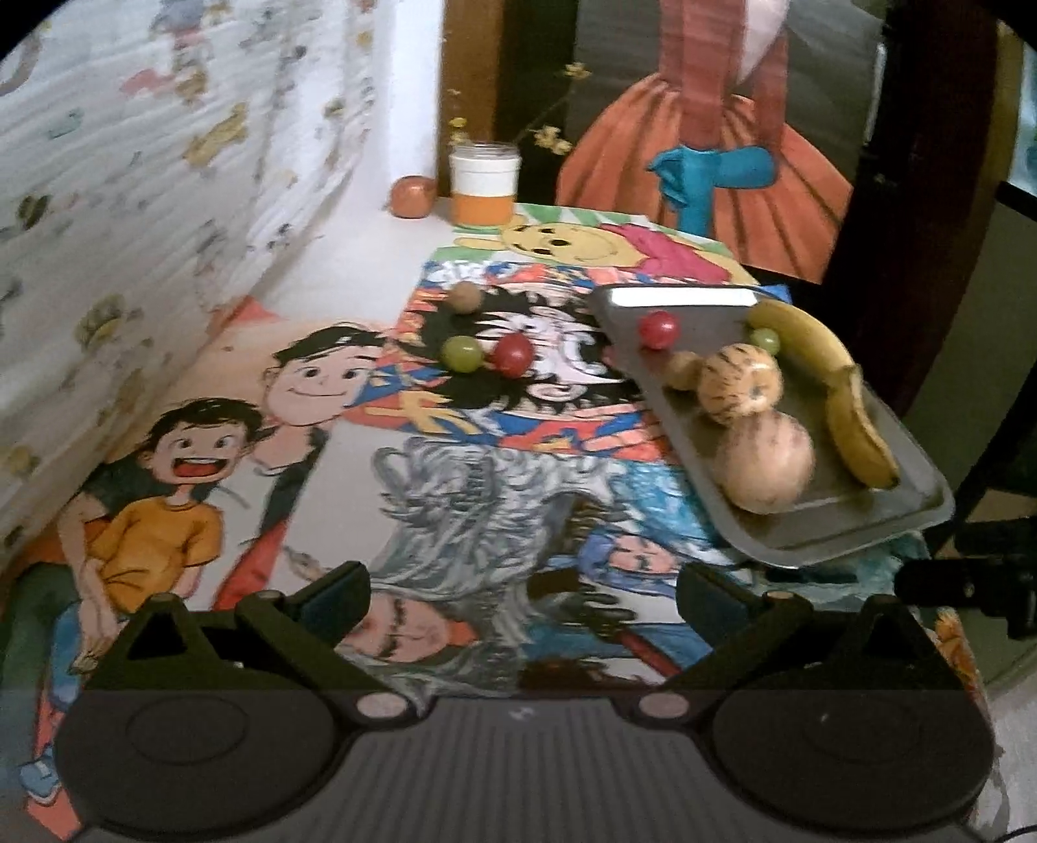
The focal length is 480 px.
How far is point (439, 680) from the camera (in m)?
0.158
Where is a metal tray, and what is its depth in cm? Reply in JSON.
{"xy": [843, 539], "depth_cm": 21.1}
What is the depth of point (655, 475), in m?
0.252
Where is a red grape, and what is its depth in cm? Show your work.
Location: (514, 355)
Edges: (498, 371), (528, 337)
Span in the image = sqrt((528 - 498)^2 + (371 - 337)^2) = 45 px
Real span ≈ 2.9 cm
Distance = focal length * real span / span in the image = 480 * 2.9 / 45 = 30.9 cm
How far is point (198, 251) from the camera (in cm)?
23.2
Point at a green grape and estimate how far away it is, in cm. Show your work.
Location: (462, 354)
Edges: (441, 354), (485, 354)
Span in the image = 485 - 441 = 44 px
Real span ≈ 2.8 cm
Distance = focal length * real span / span in the image = 480 * 2.8 / 44 = 30.5 cm
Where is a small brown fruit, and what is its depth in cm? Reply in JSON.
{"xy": [684, 370], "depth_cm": 30.6}
